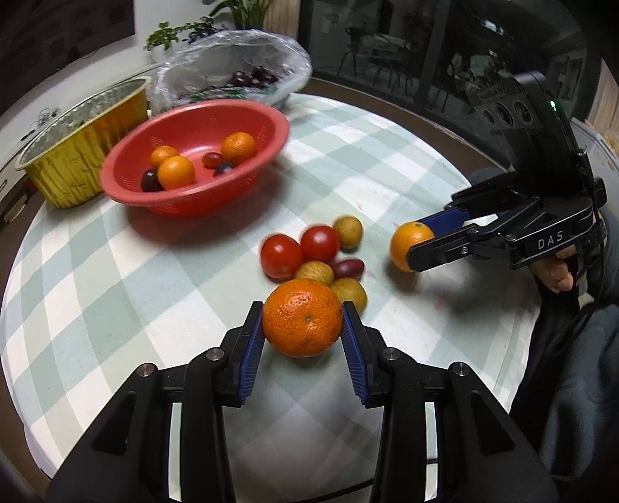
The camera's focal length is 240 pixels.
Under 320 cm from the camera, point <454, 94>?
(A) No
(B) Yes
B
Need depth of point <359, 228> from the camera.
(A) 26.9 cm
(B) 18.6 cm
B
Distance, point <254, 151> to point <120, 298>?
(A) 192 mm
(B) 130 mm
A
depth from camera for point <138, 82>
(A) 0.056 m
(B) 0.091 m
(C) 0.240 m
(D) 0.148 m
C
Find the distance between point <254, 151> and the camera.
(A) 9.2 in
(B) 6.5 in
A
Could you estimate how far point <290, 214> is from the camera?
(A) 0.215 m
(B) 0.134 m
A
